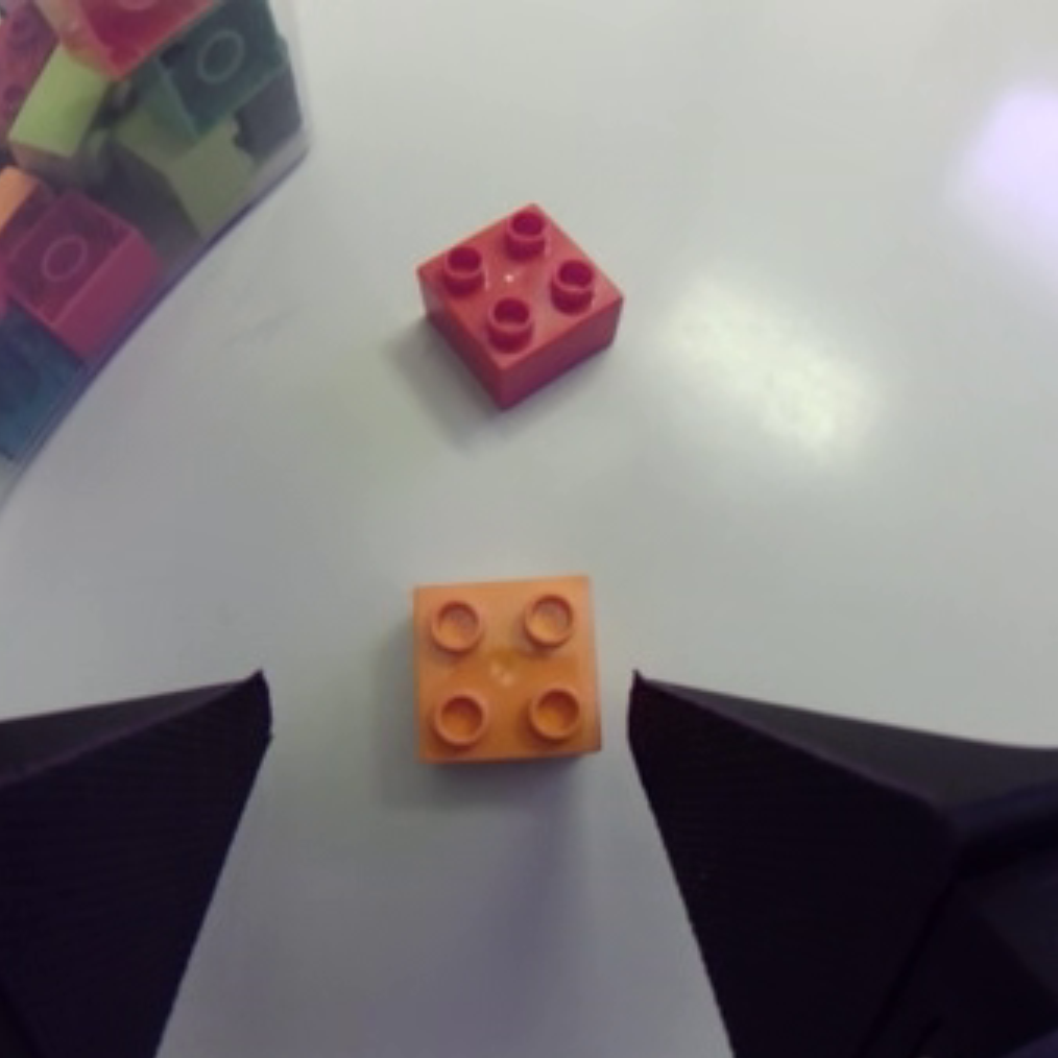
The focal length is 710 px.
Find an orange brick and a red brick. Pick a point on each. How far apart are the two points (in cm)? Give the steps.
Orange brick: pixel (505, 665), depth ≈ 11.9 cm
Red brick: pixel (524, 302), depth ≈ 13.5 cm
Gap across the image ≈ 6.8 cm
Depth gap = 13.5 - 11.9 = 1.6 cm
Total distance = √(gap across the image² + depth gap²) = √(6.8² + 1.6²) = 7.0 cm
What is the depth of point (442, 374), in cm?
15.6
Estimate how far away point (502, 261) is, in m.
0.142
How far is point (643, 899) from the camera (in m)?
0.122
